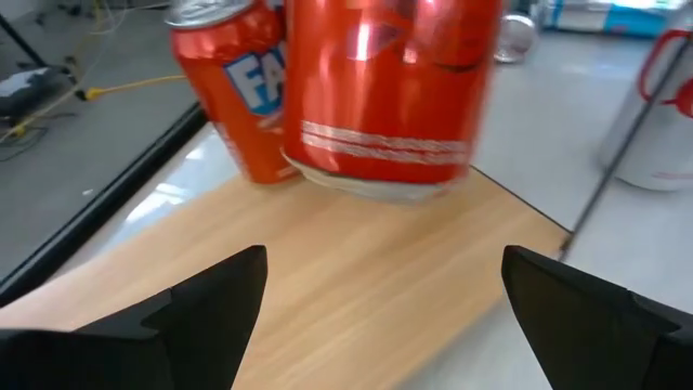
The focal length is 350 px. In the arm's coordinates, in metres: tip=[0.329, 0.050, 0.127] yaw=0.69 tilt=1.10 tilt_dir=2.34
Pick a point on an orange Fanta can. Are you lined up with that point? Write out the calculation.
Orange Fanta can: at (234, 88)
Going straight down, the gripper lands at: (396, 351)
Offset right in the picture: about -0.077 m
Offset up in the picture: about 0.121 m
Picture right, in the arm's axes = (cos(yaw), sin(yaw)) = (cos(0.69), sin(0.69)) = (0.771, 0.637)
Picture up, in the arm's axes = (-sin(yaw), cos(yaw)) = (-0.637, 0.771)
Move = offset right * picture right + offset up * picture up = -0.077 * (0.771, 0.637) + 0.121 * (-0.637, 0.771) = (-0.136, 0.044) m
Goal = tip + move = (0.329, 0.050) + (-0.136, 0.044) = (0.193, 0.094) m
Distance to move = sqrt((-0.136)^2 + 0.044^2) = 0.143 m
Lined up (within 0.02 m)? 0.143 >= 0.02, so no
